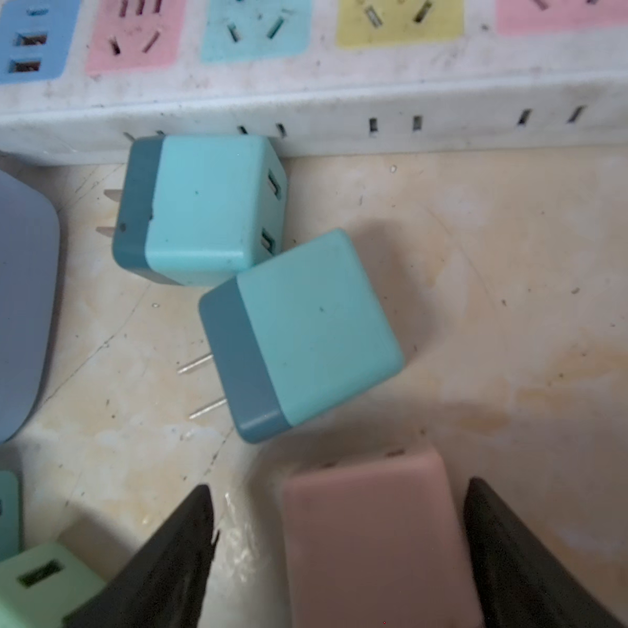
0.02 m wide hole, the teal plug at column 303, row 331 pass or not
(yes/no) no
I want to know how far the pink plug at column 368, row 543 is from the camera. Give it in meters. 0.074 m
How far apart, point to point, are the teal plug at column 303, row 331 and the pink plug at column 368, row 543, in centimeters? 4.6 cm
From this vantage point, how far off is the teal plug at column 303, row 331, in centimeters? 8.8 cm
